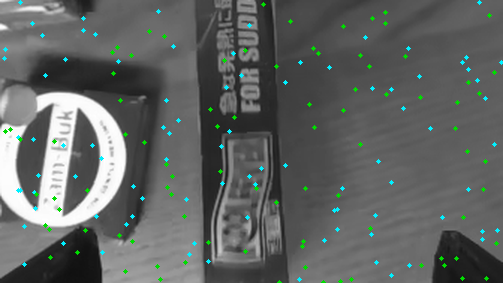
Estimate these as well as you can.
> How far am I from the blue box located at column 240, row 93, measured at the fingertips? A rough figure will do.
5 cm
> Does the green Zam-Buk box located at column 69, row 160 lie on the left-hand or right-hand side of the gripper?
left
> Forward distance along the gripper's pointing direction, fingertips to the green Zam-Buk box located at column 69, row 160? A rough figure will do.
10 cm
